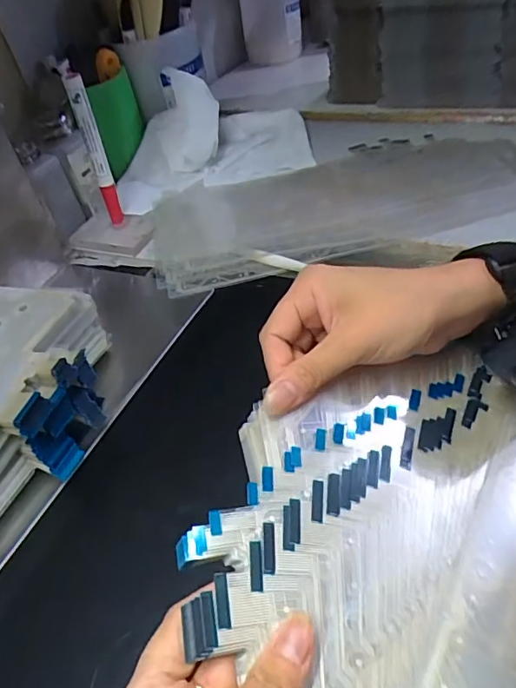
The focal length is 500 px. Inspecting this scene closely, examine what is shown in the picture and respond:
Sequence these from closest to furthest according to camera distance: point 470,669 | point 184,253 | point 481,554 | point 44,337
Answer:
point 470,669 → point 481,554 → point 44,337 → point 184,253

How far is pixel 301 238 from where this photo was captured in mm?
462

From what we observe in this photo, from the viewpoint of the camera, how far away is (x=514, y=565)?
0.223 metres

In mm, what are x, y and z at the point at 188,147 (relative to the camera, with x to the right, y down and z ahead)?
(-81, -228, 579)

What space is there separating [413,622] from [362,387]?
0.388ft

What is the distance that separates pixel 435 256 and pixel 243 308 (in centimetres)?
17.3

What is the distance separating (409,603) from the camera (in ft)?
0.703

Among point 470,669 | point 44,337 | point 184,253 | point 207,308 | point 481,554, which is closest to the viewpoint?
point 470,669

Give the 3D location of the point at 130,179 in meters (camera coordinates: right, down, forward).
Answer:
(-0.152, -0.197, 0.597)

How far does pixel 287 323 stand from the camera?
275mm

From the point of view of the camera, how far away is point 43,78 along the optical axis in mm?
540

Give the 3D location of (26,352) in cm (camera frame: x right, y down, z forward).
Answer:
(-15.4, 0.5, 33.1)

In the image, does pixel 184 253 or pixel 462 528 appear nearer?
pixel 462 528

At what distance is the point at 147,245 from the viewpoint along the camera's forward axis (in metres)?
0.497

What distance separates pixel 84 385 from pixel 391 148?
44.1 cm

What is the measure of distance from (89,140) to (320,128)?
297mm

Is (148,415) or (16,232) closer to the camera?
(148,415)

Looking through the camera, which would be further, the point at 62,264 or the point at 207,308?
the point at 62,264

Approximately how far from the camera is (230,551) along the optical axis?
0.222 meters

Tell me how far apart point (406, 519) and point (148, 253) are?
0.356 meters

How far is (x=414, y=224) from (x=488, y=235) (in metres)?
0.064

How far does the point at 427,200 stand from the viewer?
482mm

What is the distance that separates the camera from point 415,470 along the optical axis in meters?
0.255
